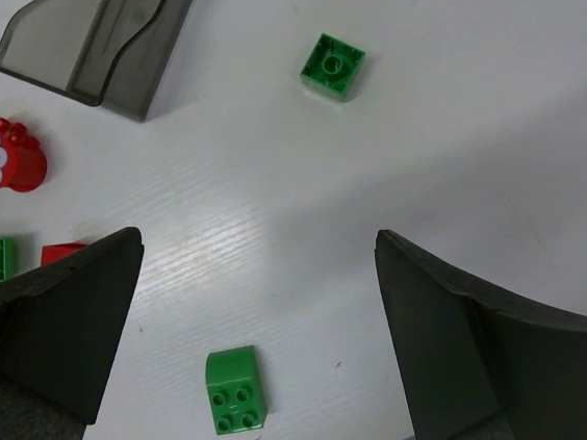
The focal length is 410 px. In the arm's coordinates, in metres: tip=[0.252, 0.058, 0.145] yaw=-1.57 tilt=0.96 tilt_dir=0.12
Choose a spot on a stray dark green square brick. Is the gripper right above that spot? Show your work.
Stray dark green square brick: at (333, 65)
Spot straight below the gripper: (300, 230)
Offset right in the picture: about 0.024 m
Offset up in the picture: about 0.110 m
Picture right, in the arm's axes = (cos(yaw), sin(yaw)) = (cos(-1.57), sin(-1.57)) = (0.001, -1.000)
Picture up, in the arm's axes = (-sin(yaw), cos(yaw)) = (1.000, 0.001)
Move = offset right * picture right + offset up * picture up = 0.024 * (0.001, -1.000) + 0.110 * (1.000, 0.001) = (0.110, -0.024) m
New position = tip + move = (0.252, 0.058) + (0.110, -0.024) = (0.362, 0.034) m
Distance to move = sqrt(0.110^2 + (-0.024)^2) = 0.113 m
Lined up (within 0.02 m)? 0.113 >= 0.02, so no
